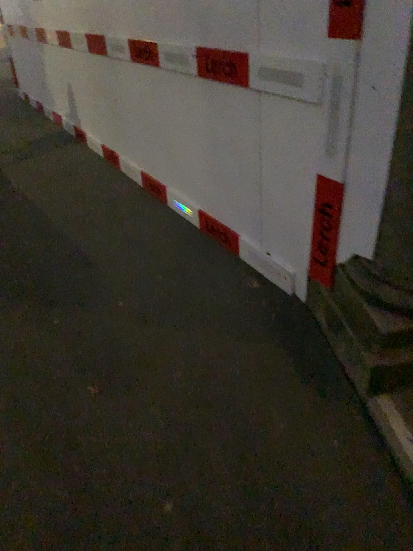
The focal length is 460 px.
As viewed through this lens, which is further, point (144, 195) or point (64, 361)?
point (144, 195)

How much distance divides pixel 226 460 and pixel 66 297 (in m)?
1.34

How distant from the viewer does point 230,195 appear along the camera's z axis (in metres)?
2.67

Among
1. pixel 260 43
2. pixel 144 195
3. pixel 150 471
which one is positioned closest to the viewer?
pixel 150 471

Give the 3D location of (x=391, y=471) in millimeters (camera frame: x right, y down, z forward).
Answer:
(608, 660, 1490)

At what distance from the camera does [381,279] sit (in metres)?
1.72

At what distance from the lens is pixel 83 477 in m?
1.58

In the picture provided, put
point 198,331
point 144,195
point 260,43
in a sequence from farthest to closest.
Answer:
point 144,195 → point 198,331 → point 260,43

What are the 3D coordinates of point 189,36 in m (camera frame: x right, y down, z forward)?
(-0.09, -1.26, 2.47)

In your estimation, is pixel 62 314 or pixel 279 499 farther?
pixel 62 314

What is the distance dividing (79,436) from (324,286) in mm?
1199

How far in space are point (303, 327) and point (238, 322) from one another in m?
0.31

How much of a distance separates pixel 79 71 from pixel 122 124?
1092mm

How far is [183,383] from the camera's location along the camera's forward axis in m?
1.93

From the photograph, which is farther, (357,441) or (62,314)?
(62,314)

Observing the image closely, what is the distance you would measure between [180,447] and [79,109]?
169 inches

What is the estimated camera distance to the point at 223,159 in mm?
2594

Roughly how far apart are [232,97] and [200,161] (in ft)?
1.98

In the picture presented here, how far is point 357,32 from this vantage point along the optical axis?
1.52 m

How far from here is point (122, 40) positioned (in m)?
3.26

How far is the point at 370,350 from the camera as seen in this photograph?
1.73 m

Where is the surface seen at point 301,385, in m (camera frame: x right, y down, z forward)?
(0.39, 0.47, 1.86)

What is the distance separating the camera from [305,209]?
81.3 inches
